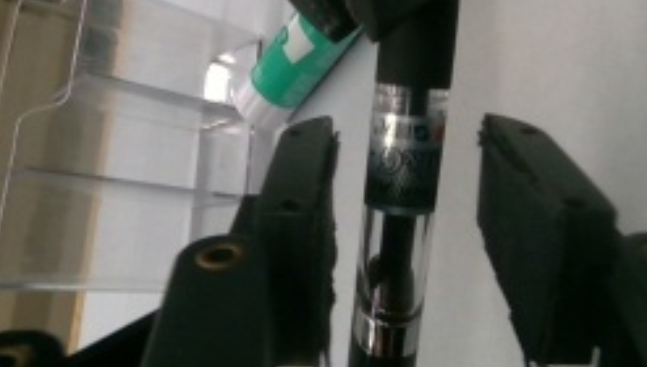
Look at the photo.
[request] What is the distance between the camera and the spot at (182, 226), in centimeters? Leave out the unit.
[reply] 25.0
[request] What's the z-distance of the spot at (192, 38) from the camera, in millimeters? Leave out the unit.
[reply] 261
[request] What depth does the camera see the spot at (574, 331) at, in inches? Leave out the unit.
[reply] 2.9
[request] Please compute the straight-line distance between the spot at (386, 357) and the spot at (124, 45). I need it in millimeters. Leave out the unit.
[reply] 192
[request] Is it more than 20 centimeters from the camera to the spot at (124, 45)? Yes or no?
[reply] Yes
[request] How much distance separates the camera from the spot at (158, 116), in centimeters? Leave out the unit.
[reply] 24.6
